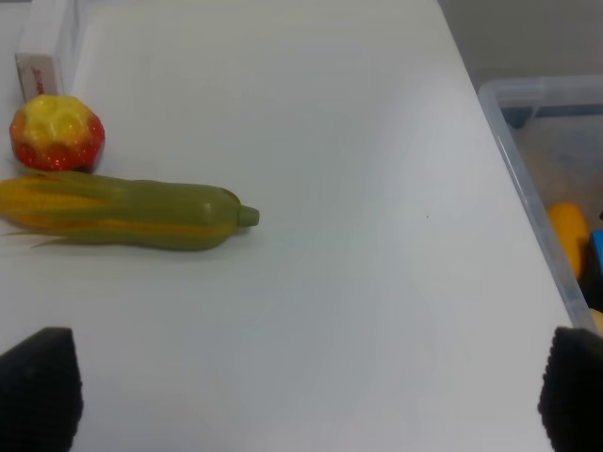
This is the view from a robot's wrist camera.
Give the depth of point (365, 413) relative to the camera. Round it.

around 38cm

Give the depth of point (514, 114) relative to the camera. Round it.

around 62cm

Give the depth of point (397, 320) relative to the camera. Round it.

around 42cm

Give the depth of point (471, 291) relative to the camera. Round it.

around 44cm

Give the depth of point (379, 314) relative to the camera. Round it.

around 42cm

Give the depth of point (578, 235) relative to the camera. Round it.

around 69cm

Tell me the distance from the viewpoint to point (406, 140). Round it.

around 53cm

